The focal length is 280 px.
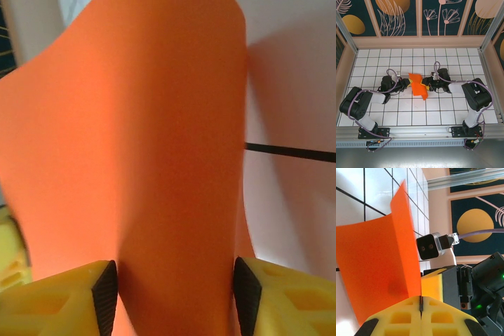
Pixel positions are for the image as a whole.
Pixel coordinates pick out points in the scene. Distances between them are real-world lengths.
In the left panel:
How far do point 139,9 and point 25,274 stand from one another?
0.131m

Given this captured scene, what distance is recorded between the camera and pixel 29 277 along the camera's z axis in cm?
14.0

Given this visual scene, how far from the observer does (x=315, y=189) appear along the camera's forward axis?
0.114 metres

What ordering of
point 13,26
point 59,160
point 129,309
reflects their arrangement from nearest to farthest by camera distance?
1. point 129,309
2. point 59,160
3. point 13,26

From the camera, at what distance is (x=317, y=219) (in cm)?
11.7

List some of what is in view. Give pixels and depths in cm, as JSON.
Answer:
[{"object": "sheet", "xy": [134, 153], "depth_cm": 8.6}]

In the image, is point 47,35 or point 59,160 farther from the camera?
point 47,35

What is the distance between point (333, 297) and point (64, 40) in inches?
4.48

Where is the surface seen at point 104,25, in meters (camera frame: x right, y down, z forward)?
(-0.020, -0.045, 0.087)

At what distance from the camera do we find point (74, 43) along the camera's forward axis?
97 millimetres

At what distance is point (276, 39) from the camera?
0.376 feet

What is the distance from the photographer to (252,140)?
0.142m

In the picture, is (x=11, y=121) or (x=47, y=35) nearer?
(x=11, y=121)

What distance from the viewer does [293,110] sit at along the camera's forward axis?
11.6cm

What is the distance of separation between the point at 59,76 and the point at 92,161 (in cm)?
3.6

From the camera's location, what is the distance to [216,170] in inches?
3.38

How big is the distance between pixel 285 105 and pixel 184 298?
88mm

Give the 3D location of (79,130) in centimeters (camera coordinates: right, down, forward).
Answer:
(-3.3, -1.4, 10.4)
